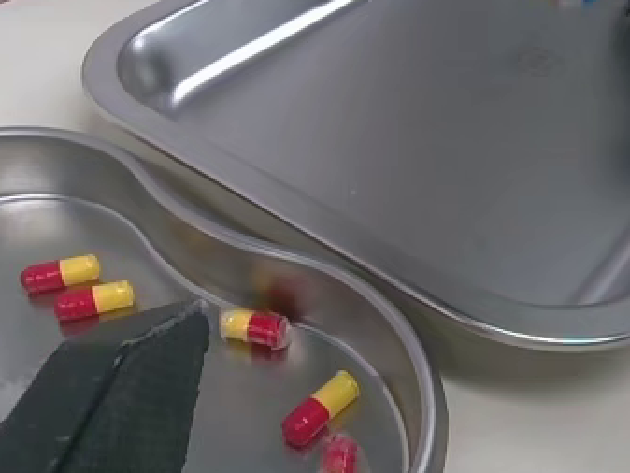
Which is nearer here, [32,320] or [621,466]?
[621,466]

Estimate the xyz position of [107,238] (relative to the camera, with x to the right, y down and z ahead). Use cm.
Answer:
(-6.0, 0.1, 22.2)

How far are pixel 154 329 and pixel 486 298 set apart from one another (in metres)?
0.111

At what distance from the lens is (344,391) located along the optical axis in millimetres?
177

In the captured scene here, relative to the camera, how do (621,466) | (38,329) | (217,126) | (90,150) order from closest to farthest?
(621,466) < (38,329) < (90,150) < (217,126)

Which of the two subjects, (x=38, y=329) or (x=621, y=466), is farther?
(x=38, y=329)

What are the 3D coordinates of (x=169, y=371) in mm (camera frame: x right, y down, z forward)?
(-16, 16, 86)

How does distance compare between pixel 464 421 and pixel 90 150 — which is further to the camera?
pixel 90 150

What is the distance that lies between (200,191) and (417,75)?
0.373ft

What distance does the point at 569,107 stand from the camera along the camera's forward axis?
271mm

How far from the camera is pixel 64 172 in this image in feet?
0.757

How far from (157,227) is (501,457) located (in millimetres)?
112

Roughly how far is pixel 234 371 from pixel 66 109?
0.132 meters

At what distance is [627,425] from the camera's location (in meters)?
0.168

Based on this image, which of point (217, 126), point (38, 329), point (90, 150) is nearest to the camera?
point (38, 329)

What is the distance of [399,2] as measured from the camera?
0.332m

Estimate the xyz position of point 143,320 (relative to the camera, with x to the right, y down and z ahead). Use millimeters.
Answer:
(-20, 10, 89)

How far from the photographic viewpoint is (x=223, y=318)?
0.194 metres

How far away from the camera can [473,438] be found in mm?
169

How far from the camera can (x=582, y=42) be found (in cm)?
30.5

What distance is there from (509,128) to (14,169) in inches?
6.45

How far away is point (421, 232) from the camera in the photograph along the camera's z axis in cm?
22.4
